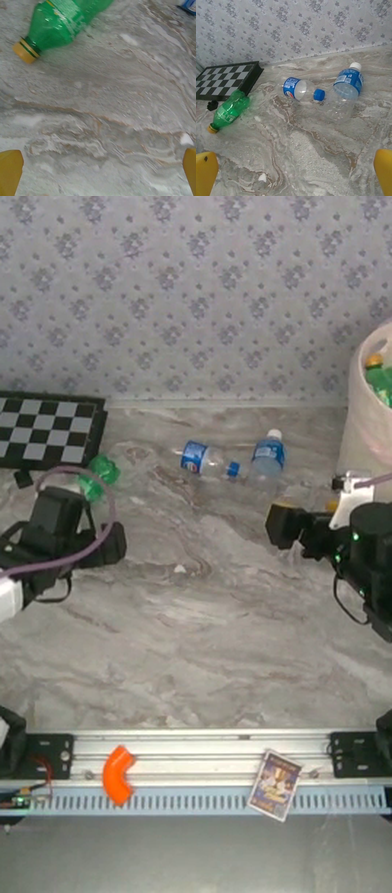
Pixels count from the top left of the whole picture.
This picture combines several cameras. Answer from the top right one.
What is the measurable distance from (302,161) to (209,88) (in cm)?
50.0

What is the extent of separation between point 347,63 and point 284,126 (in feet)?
0.90

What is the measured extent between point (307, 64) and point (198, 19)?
1.498ft

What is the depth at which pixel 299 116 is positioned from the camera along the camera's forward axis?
1.419 ft

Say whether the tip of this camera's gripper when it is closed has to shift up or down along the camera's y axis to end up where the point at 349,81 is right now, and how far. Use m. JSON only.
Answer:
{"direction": "up", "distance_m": 0.073}

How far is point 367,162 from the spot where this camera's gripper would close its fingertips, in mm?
261

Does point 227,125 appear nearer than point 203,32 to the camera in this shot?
Yes

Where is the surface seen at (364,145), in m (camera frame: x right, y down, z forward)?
(0.143, 0.096, 0.319)

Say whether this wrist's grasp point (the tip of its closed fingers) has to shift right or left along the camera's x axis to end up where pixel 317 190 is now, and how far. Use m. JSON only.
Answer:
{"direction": "right", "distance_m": 0.044}

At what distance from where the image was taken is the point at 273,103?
0.50 meters

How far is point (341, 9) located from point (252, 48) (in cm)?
37.0

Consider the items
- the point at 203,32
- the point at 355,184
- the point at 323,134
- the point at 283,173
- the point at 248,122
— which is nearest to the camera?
the point at 355,184

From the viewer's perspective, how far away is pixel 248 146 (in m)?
0.43

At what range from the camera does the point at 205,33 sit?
2.157 feet

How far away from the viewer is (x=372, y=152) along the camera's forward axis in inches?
12.02

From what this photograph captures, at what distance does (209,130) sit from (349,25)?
0.55 meters

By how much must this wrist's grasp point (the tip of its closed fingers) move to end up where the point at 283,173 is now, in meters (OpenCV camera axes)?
(-0.025, 0.129, 0.254)

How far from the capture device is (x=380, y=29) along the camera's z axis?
0.48 m

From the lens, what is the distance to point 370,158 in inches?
11.81

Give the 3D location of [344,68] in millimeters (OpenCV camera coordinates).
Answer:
(154, -90, 485)

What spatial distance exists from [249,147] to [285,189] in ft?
0.51

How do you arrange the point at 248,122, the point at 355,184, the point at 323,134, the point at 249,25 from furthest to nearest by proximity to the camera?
1. the point at 249,25
2. the point at 248,122
3. the point at 323,134
4. the point at 355,184

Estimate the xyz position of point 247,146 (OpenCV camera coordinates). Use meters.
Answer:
(-0.127, 0.132, 0.433)

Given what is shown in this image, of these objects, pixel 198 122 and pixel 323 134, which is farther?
pixel 198 122

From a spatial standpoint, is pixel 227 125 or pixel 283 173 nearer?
pixel 283 173

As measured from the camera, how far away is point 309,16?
0.50m

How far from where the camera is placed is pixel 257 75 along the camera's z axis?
62.9 cm
